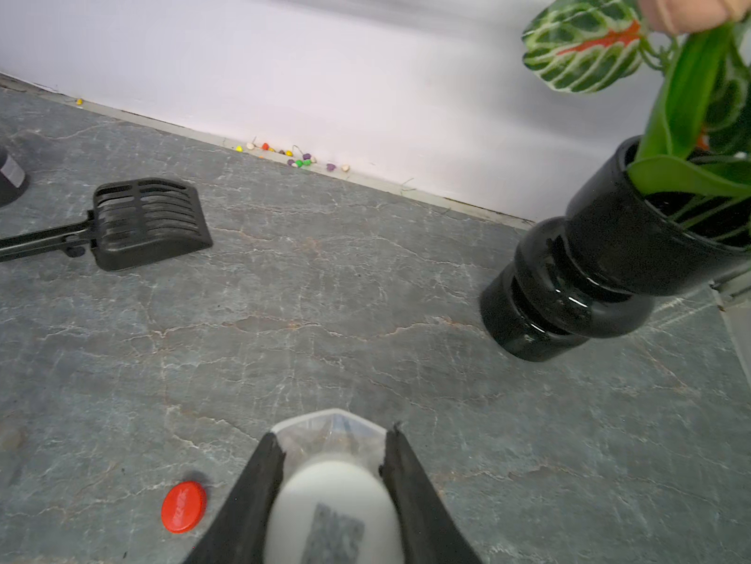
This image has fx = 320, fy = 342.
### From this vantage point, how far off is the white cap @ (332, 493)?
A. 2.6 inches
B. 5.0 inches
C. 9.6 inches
A

